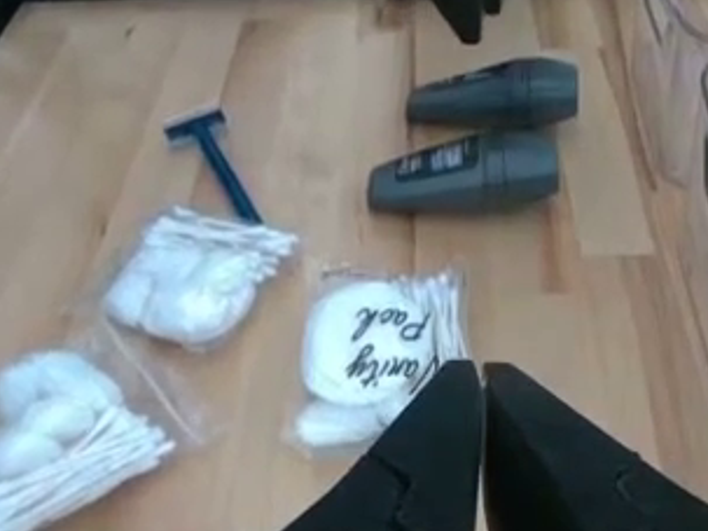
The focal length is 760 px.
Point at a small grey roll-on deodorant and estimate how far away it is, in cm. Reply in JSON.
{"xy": [480, 174], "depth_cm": 41.9}
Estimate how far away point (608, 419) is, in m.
0.353
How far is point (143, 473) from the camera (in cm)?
34.1
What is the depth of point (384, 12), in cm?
60.1
